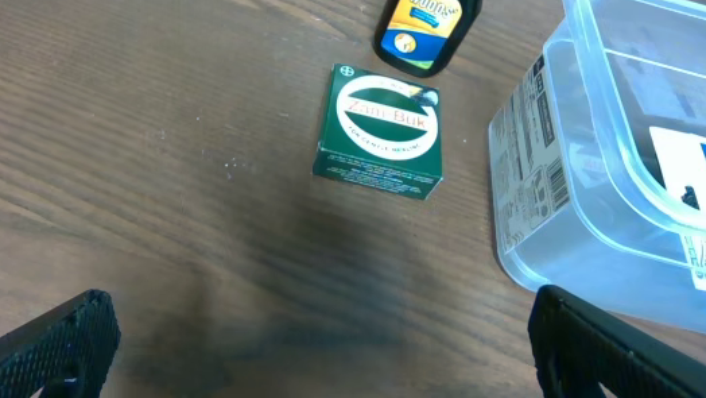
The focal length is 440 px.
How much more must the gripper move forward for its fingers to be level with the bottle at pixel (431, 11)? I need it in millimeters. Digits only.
193
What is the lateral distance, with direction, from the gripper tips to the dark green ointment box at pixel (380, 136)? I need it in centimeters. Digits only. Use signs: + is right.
+3.5
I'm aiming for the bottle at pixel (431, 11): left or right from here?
right
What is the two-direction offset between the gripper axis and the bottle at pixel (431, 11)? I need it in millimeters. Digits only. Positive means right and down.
(+69, -36)
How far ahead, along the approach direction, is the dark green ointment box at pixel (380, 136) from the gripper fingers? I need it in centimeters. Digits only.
13.6
